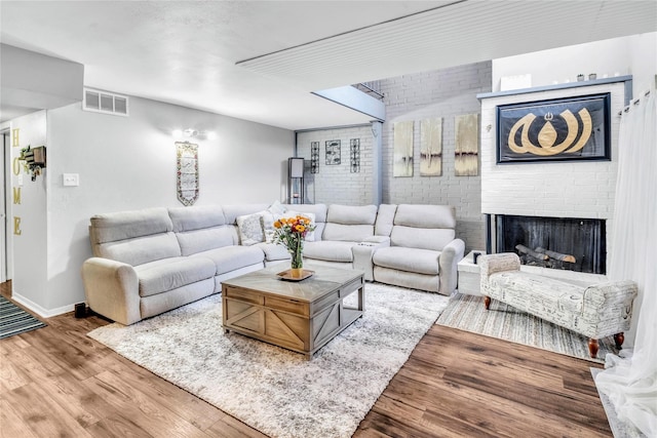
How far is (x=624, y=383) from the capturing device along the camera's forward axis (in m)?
2.09

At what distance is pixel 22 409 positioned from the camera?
1.99m

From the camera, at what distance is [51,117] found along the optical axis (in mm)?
3291

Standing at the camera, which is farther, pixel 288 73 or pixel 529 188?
pixel 529 188

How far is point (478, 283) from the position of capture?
388 cm

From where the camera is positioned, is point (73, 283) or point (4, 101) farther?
point (73, 283)

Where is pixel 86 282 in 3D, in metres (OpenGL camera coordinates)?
(-2.38, -0.63, -3.37)

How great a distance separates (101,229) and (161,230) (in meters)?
0.64

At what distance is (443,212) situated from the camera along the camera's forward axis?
465 cm

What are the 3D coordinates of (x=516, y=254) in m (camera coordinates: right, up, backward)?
(2.09, -0.40, -3.80)

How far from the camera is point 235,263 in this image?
411cm

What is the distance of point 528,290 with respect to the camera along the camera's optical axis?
9.82ft

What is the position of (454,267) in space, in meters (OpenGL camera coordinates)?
(1.44, -0.55, -3.92)

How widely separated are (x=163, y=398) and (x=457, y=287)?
3206 millimetres

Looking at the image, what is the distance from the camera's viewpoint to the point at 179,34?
233 centimetres

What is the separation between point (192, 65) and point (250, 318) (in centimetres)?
221

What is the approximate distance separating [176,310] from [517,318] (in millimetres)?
3335

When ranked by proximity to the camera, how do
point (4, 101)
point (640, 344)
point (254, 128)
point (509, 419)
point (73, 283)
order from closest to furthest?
1. point (509, 419)
2. point (640, 344)
3. point (4, 101)
4. point (73, 283)
5. point (254, 128)

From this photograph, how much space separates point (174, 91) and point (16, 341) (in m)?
2.75

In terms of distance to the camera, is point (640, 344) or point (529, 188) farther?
point (529, 188)

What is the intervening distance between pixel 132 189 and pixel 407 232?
3.52 metres

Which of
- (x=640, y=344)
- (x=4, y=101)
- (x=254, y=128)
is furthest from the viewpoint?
(x=254, y=128)

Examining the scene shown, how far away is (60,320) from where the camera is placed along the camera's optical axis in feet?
10.7
